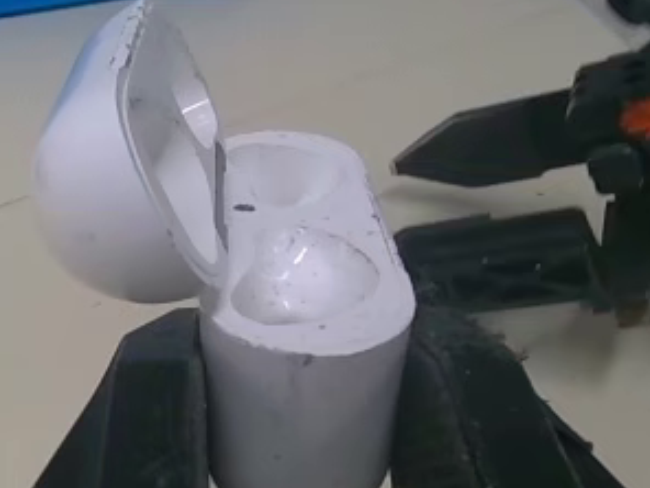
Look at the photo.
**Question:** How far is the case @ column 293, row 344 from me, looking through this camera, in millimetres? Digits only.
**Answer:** 76

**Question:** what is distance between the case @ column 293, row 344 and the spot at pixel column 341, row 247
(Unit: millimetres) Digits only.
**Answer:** 17

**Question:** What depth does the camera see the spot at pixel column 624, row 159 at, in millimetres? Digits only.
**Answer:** 234

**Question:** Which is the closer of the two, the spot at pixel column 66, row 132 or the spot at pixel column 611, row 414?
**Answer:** spot at pixel column 66, row 132

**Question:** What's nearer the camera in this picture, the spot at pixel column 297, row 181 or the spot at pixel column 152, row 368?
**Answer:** spot at pixel column 152, row 368

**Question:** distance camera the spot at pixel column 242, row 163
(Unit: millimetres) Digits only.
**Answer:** 108

